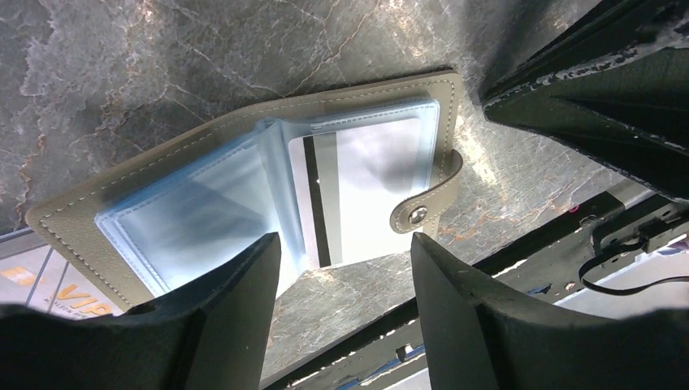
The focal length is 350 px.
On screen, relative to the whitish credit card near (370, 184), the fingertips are lower.
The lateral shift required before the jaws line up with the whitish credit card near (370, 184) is 11 mm right.
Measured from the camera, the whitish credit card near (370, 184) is 158 mm away.
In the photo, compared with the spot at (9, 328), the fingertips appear higher.
